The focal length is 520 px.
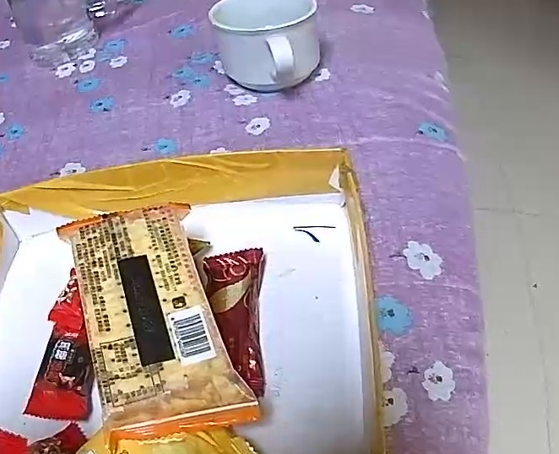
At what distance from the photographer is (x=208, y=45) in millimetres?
485

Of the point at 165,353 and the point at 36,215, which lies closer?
the point at 165,353

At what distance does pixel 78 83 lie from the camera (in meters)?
0.475

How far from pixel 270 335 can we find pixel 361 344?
0.047 meters

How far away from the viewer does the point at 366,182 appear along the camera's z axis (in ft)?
1.091

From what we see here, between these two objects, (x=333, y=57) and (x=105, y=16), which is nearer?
(x=333, y=57)

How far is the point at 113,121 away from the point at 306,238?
8.45 inches

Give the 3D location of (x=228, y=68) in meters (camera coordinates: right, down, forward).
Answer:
(-0.038, -0.133, 0.419)

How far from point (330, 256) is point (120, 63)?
0.323 m

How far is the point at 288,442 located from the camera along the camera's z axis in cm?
22.2

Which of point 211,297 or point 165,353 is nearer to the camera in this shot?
point 165,353

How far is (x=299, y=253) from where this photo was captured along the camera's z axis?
0.976 feet

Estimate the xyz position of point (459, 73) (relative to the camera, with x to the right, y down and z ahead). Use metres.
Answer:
(0.663, -0.576, 1.760)

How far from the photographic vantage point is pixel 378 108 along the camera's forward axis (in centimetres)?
38.9

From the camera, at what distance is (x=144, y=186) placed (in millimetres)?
315

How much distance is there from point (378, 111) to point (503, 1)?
2397 mm

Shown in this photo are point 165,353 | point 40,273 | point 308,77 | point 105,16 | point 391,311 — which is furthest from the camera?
point 105,16

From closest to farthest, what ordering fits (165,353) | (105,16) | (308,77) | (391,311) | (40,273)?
(165,353) < (391,311) < (40,273) < (308,77) < (105,16)

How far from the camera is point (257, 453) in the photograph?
0.718ft

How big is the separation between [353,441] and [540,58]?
2.111m

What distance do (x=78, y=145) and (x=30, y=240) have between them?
4.27 inches

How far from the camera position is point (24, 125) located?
1.444ft

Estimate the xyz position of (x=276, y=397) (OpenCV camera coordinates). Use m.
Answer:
(0.000, 0.081, 0.238)
